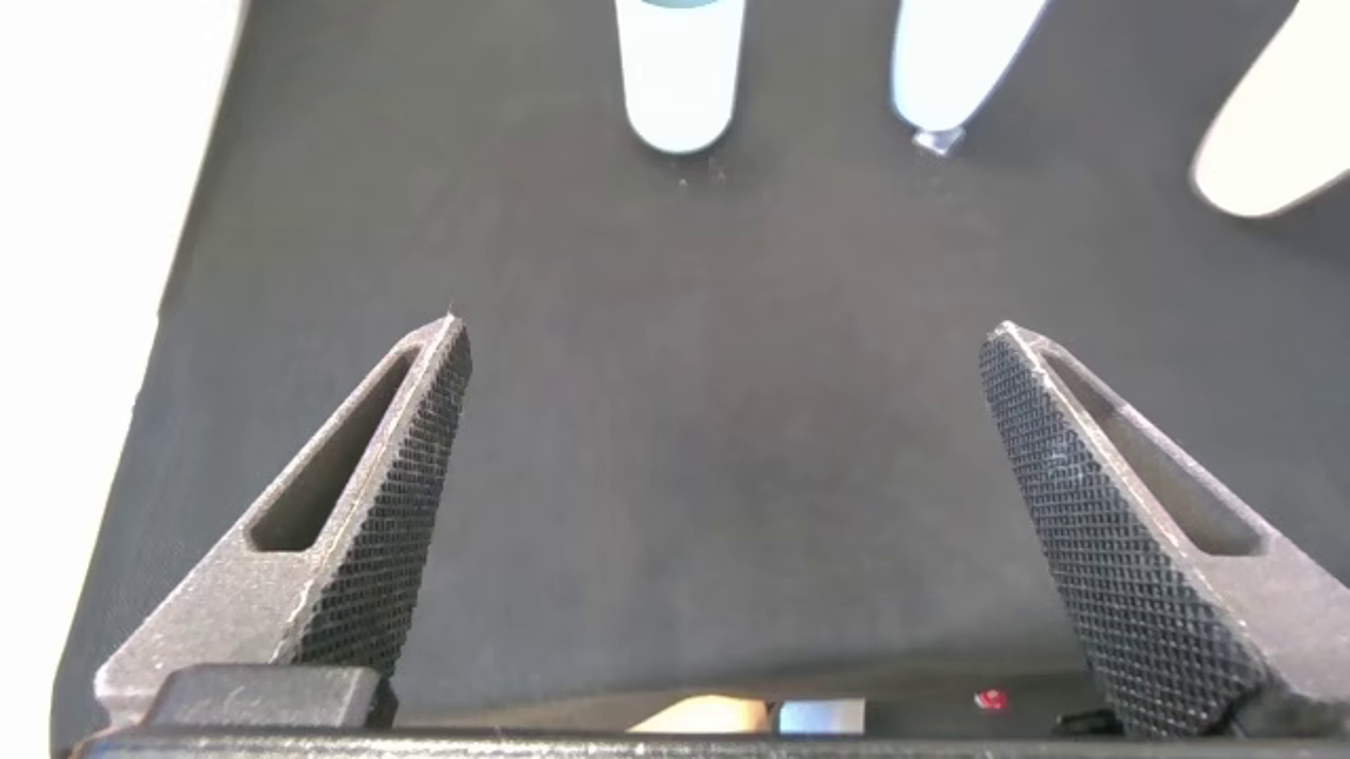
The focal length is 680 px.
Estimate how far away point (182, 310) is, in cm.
39.0
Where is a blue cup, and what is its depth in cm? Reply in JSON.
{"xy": [960, 64], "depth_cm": 38.6}
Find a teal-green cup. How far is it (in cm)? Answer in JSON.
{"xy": [682, 74], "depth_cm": 37.1}
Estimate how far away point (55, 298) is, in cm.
34.7
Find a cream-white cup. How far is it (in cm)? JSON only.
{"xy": [1279, 138], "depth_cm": 35.7}
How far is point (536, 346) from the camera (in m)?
0.369
